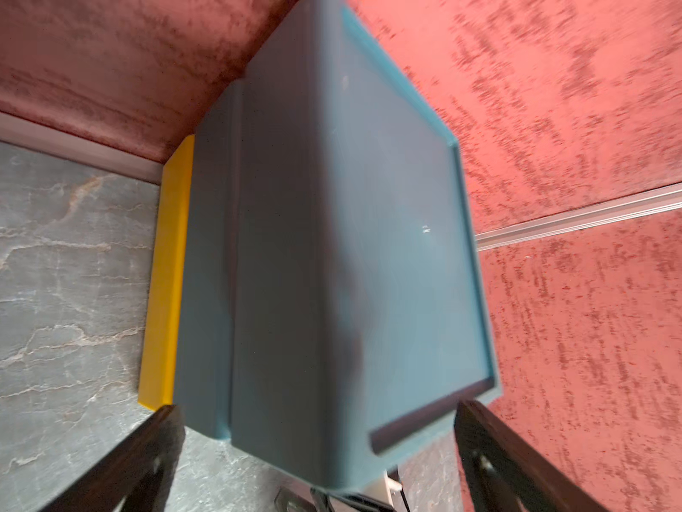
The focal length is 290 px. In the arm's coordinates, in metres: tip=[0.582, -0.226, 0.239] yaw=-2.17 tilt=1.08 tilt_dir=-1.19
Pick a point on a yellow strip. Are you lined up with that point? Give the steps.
Yellow strip: pixel (166, 274)
Where the gripper would land if lowered vertically: (302, 413)
Error right in the image ≈ -0.003 m
Error up in the image ≈ 0.079 m
Image right, in the arm's axes = (cos(yaw), sin(yaw)) = (cos(-2.17), sin(-2.17)) = (-0.564, -0.826)
Image up, in the arm's axes = (-sin(yaw), cos(yaw)) = (0.826, -0.564)
Move = error right · image right + error up · image up = -0.003 · (-0.564, -0.826) + 0.079 · (0.826, -0.564) = (0.067, -0.042) m
Goal = tip + move = (0.582, -0.226) + (0.067, -0.042) = (0.649, -0.268) m
Distance to move = √(0.067² + (-0.042)²) = 0.079 m
Lined up (within 0.02 m)? 0.079 ≥ 0.02, so no
